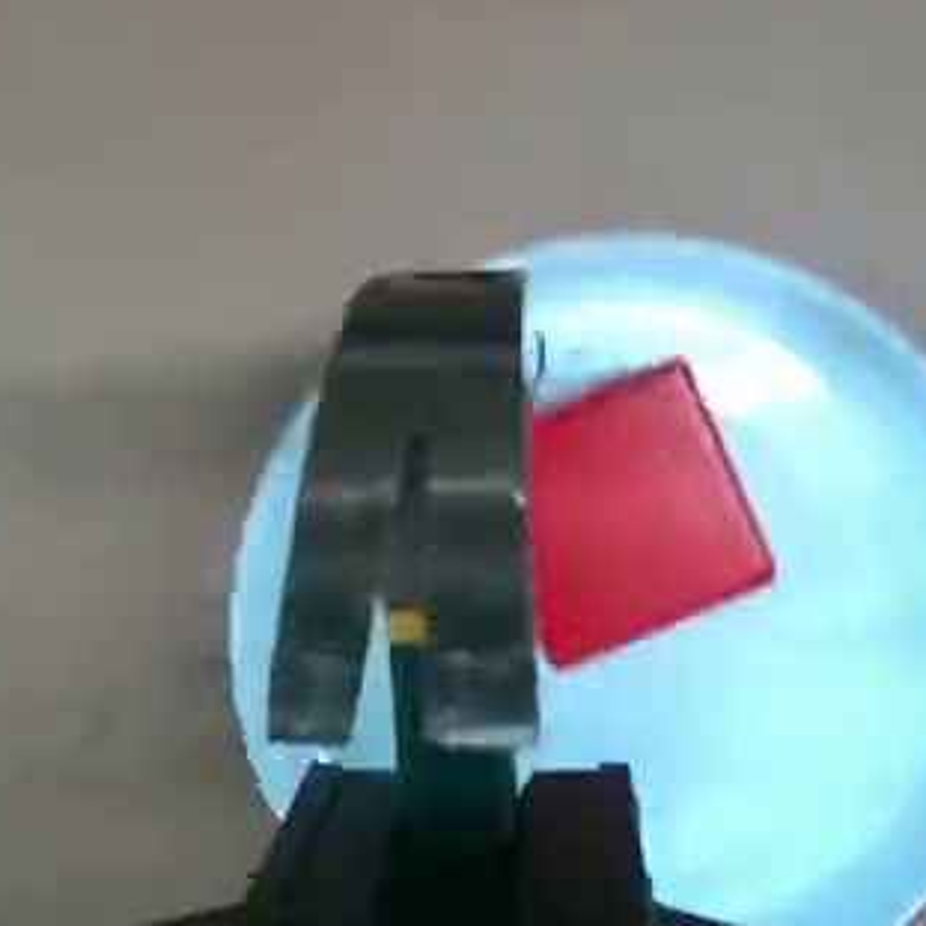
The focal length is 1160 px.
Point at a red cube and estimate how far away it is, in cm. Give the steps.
Pixel: (638, 510)
Edges: (573, 401), (669, 628)
Size in pixels = sqrt((669 - 573)^2 + (628 - 401)^2) = 246 px
Physical size: about 4.9 cm
Distance from the camera = focal length * physical size / size in pixels = 1160 * 4.9 / 246 = 23.1 cm
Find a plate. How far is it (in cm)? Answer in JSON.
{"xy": [888, 719], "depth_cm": 27.8}
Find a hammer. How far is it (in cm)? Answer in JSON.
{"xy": [415, 540], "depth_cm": 11.3}
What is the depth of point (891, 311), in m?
0.276
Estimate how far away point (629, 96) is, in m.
0.272
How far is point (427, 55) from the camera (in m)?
0.272
